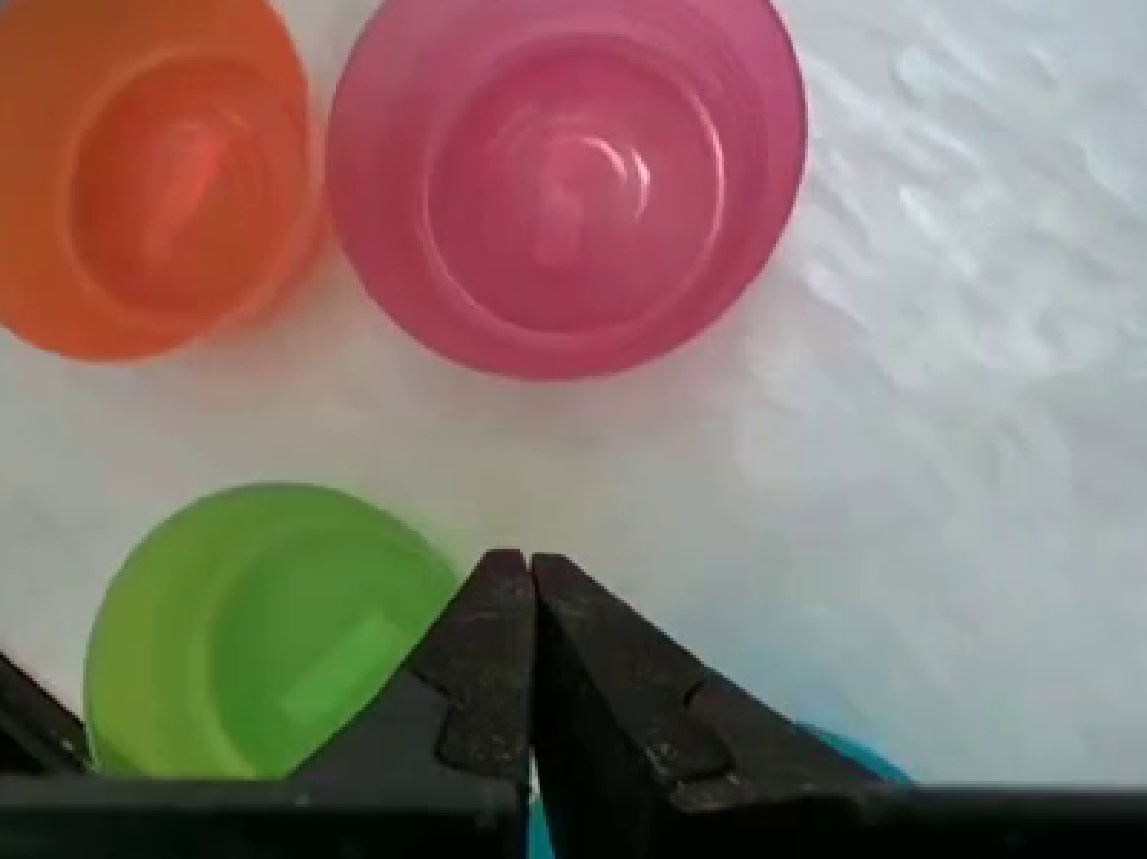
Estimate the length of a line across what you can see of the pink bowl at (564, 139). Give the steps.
Actual span ≈ 13.5 cm
Opposite edges: (329, 143), (803, 143)
Apparent span = 803 - 329 = 474 px
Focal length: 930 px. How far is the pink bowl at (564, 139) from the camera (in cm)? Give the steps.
Depth = focal length × actual span / apparent span = 930 × 13.5 / 474 = 26.5 cm
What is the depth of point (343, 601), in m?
0.297
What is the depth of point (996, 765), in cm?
26.0
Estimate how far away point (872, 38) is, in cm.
26.8
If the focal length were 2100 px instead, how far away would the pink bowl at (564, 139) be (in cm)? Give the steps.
Depth = focal length × actual span / apparent span = 2100 × 13.5 / 474 = 59.8 cm
